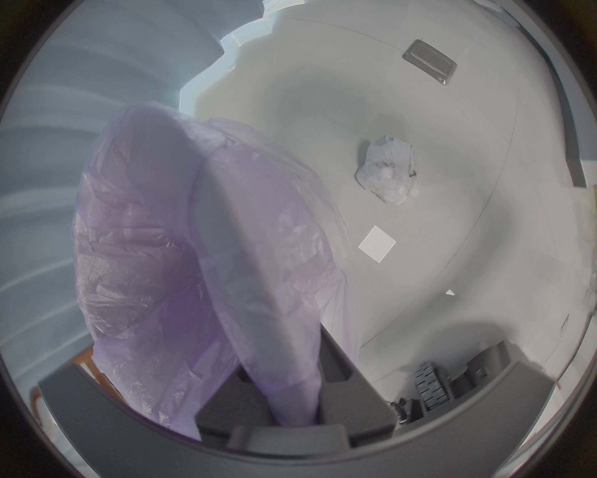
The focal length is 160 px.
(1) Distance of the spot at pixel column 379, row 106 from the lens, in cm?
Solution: 23.8 cm
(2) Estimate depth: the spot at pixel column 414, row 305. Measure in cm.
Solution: 29.1 cm
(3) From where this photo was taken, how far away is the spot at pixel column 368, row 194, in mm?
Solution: 279 mm
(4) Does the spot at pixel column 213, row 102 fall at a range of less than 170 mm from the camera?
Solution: No
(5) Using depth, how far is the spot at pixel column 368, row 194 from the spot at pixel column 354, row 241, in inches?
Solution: 3.6 in
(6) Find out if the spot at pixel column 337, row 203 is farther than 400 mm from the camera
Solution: No
